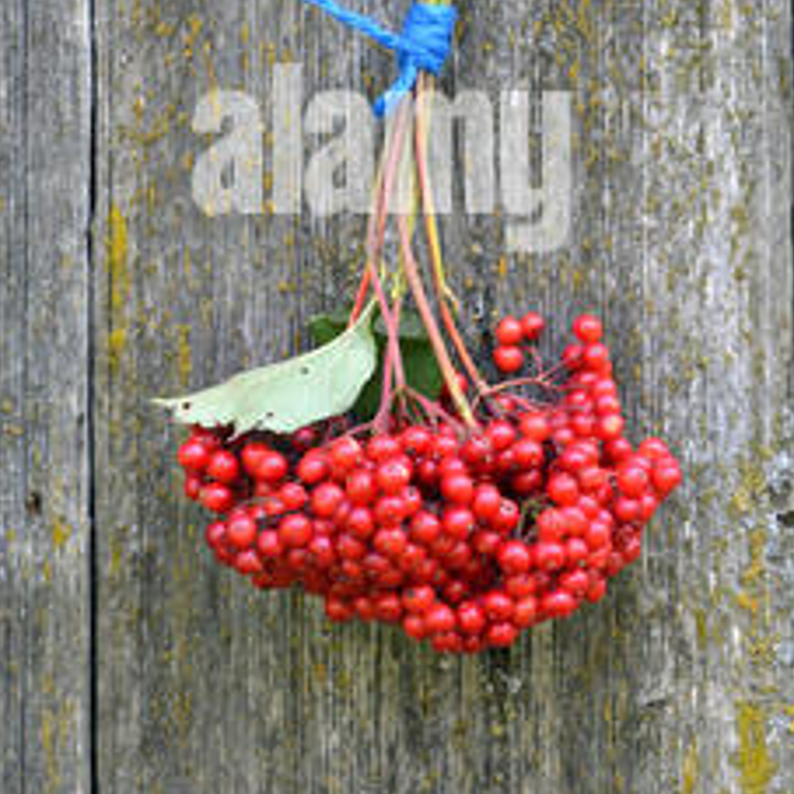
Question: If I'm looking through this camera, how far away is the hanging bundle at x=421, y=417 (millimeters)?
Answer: 558 mm

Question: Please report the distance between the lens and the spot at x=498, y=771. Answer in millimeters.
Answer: 585 mm

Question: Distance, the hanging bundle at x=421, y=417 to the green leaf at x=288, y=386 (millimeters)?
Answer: 45 mm

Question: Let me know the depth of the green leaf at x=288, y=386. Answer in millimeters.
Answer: 539 mm

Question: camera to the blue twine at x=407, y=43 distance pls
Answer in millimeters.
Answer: 563 mm

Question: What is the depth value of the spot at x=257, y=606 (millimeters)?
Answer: 586 mm

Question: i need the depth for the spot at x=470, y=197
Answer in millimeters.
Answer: 589 mm

